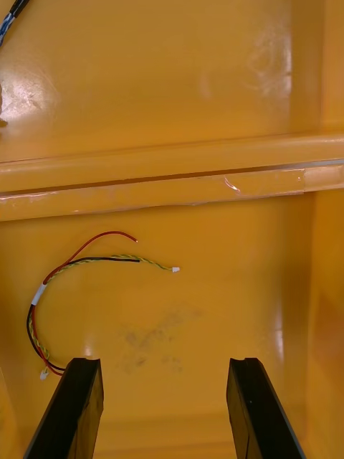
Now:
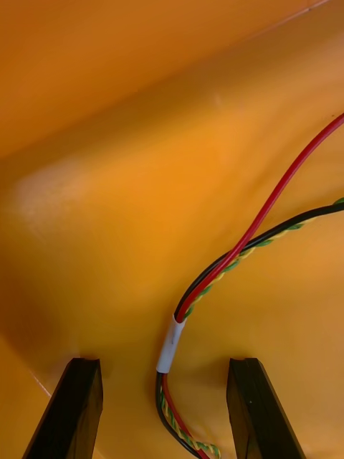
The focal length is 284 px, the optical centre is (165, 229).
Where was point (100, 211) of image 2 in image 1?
[29, 238]
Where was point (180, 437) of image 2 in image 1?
[32, 338]
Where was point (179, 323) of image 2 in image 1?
[44, 284]
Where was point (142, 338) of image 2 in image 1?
[30, 289]
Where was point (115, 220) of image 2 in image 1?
[33, 243]
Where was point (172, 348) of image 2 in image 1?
[39, 295]
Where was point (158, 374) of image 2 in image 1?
[31, 305]
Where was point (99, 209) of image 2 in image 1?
[28, 238]
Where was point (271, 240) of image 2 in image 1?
[80, 264]
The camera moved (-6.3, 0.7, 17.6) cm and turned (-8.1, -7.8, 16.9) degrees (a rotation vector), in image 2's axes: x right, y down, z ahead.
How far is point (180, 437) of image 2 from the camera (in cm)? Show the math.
Match in image 1: (32, 338)
Lens distortion: small
Without the rotation = (32, 338) rotated by (8.1, 7.8, -16.9) degrees = (109, 316)
Parallax in y = 316 - 437 = -121 px
Pixels from centre = 316 - 229 = 87 px
Depth = (focal length * move down - pixels from centre * move ahead) / parallax = (284 * 0.7 - 87 * 17.6) / (-121) = (198.8 - 1531.2) / (-121) = -1332.4 / (-121) = 11.0 cm
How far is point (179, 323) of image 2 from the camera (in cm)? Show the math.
Match in image 1: (44, 284)
Lens distortion: small
Without the rotation = (44, 284) rotated by (8.1, 7.8, -16.9) degrees = (103, 267)
Parallax in x = 103 - 179 = -76 px
Pixels from centre = 103 - 165 = -62 px
Depth = (focal length * move right - pixels from centre * move ahead) / parallax = (284 * (-6.3) - (-62) * 17.6) / (-76) = (-1789.2 - (-1091.2)) / (-76) = -698 / (-76) = 9.2 cm
